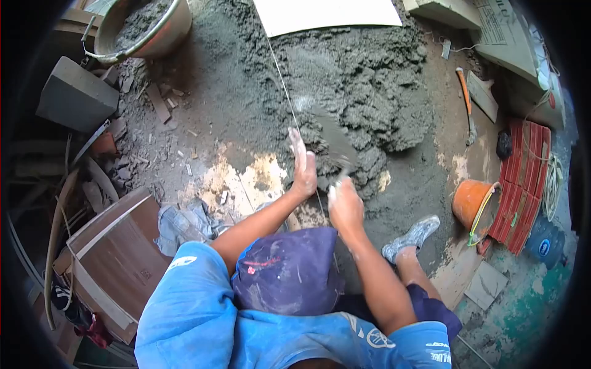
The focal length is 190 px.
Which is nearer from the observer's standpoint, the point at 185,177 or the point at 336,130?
the point at 336,130

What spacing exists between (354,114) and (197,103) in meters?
0.42

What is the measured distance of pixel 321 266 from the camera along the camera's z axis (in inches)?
7.73

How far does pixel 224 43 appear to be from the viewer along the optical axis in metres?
0.38

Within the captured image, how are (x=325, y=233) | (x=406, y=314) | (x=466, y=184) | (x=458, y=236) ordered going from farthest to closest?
1. (x=458, y=236)
2. (x=466, y=184)
3. (x=406, y=314)
4. (x=325, y=233)

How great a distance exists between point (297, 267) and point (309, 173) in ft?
0.76

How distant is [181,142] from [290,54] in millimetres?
383

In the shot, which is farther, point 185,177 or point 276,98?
point 185,177

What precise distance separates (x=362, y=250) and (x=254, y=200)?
34.3cm

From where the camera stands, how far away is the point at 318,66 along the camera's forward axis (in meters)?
0.38

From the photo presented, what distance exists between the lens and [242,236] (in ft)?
1.21

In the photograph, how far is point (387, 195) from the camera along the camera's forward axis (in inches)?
23.06

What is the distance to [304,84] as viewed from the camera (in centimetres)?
40.1

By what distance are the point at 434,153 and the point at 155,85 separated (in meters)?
0.96

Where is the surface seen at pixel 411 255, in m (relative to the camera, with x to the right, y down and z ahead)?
(0.413, 0.238, 0.552)

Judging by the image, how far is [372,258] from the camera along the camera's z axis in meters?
0.34

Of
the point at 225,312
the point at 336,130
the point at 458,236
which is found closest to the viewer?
the point at 225,312

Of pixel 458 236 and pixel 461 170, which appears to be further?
pixel 458 236

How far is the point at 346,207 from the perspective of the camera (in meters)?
0.39

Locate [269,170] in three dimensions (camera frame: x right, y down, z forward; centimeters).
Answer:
(-7.3, -5.1, 53.0)

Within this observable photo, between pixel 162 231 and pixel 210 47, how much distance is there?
21.49 inches

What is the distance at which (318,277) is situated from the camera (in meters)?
0.19

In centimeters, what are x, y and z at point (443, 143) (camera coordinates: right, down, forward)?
(58.0, -17.5, 55.9)
